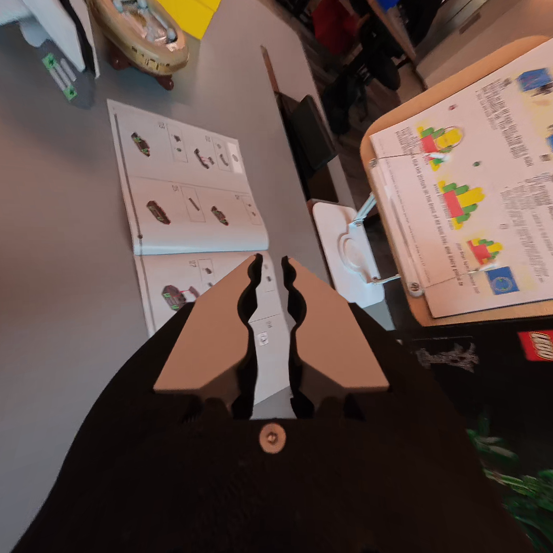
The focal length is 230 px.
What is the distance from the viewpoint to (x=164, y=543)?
0.038m

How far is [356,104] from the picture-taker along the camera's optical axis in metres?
2.760

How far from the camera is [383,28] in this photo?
169.7cm

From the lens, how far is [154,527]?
0.128 ft

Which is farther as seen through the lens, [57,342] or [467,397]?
[467,397]

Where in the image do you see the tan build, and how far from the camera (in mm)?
[140, 32], 271 mm

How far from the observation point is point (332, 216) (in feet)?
1.601

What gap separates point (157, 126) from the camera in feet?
0.987

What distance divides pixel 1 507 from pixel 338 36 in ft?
12.433

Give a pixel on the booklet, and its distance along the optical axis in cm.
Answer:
(185, 194), 29.4 cm

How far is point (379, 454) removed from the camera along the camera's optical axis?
47 mm

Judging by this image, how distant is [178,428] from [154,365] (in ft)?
0.082

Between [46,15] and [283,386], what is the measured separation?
1.332 feet

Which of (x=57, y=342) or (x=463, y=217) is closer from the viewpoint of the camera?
(x=57, y=342)

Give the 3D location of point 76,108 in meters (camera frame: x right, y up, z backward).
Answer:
(-0.215, 0.180, -0.249)

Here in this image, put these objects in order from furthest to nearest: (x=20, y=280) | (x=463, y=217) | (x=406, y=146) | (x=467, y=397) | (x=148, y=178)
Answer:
(x=406, y=146)
(x=463, y=217)
(x=148, y=178)
(x=467, y=397)
(x=20, y=280)

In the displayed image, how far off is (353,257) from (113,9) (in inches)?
18.69

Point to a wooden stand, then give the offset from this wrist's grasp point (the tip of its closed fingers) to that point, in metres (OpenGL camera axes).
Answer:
[426, 310], offset (0.207, -0.060, -0.165)

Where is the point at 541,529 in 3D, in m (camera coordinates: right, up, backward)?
(0.201, -0.192, -0.176)

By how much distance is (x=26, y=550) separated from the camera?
0.040 m
